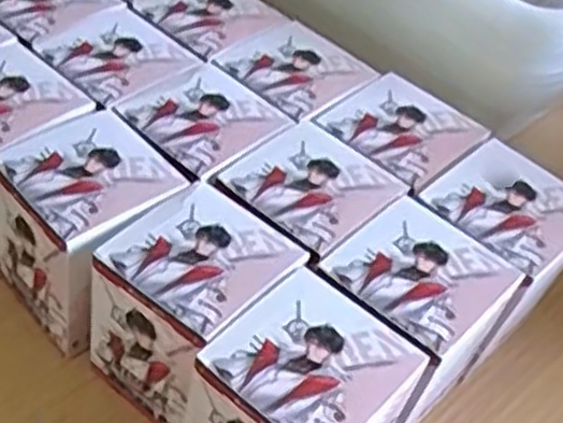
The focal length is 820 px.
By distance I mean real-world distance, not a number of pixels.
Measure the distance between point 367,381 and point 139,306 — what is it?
12.3 centimetres

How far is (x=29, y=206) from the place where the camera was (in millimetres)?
444

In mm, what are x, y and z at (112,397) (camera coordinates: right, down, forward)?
(-103, 114, 491)

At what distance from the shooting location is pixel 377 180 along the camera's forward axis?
1.663 feet

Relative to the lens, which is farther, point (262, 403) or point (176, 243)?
point (176, 243)

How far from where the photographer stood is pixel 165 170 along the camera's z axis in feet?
1.566

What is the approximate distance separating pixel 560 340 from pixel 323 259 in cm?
22.8

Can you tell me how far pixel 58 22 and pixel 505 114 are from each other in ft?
1.098

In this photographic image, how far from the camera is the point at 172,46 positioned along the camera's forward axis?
56.4cm

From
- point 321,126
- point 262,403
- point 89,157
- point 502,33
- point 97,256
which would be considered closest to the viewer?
point 262,403

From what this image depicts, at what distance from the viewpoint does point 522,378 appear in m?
0.564

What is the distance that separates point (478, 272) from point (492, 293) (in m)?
0.014

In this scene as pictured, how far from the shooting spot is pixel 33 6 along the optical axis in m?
0.570

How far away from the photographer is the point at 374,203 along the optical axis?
1.603 ft

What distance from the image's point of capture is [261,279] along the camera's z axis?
0.429 m

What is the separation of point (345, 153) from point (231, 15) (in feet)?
0.506

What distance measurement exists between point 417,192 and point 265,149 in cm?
9.3

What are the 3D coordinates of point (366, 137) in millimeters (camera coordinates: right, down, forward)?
(53, -47, 535)

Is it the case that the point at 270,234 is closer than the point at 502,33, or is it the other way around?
the point at 270,234

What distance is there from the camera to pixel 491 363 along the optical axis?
1.858ft

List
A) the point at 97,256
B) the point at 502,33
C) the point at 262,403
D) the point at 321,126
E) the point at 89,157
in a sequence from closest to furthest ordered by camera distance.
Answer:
the point at 262,403, the point at 97,256, the point at 89,157, the point at 321,126, the point at 502,33

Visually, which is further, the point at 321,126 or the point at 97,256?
the point at 321,126

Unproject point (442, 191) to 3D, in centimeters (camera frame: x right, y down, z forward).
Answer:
(9.4, -1.2, 50.8)
